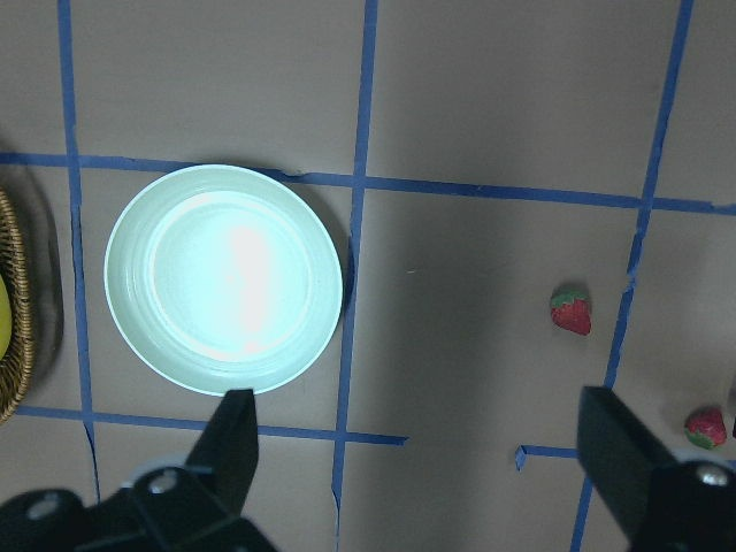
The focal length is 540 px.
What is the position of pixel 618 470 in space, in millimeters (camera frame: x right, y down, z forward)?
(55, 45, 122)

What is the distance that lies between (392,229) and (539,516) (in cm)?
31.6

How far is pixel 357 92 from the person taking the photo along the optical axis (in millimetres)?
426

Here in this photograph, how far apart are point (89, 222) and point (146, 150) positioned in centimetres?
8.2

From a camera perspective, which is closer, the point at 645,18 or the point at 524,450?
the point at 645,18

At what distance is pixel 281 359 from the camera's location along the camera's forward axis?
468 millimetres

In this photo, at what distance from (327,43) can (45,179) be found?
26.1 centimetres

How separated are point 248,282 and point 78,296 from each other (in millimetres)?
154

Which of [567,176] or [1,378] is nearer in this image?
[567,176]

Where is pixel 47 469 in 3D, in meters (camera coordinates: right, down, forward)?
(-0.319, 0.190, 0.517)

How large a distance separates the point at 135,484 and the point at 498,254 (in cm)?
38.9

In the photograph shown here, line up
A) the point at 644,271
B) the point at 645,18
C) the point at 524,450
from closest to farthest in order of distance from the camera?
the point at 645,18, the point at 644,271, the point at 524,450

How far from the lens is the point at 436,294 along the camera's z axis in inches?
18.33

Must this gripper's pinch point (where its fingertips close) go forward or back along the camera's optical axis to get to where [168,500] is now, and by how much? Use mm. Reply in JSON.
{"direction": "back", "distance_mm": 64}

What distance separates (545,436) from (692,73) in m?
0.33

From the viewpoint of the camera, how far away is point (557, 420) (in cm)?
49.4

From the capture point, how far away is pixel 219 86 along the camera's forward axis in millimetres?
427

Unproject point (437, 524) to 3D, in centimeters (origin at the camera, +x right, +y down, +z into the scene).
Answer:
(5.9, 24.5, 52.4)

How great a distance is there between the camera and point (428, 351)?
479 millimetres

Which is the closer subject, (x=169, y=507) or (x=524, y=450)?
(x=169, y=507)

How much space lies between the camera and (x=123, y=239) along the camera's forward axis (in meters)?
0.44

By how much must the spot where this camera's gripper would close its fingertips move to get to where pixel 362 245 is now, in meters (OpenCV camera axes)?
(-0.024, -0.063, 0.297)

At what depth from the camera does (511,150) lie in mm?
434

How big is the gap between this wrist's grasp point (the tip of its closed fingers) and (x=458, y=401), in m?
0.35

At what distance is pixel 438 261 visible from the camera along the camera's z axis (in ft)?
1.50

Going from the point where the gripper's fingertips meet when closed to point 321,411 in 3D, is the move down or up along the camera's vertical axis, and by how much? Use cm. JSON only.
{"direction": "down", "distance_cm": 8.8}

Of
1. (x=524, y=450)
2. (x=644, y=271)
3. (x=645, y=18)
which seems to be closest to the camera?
(x=645, y=18)
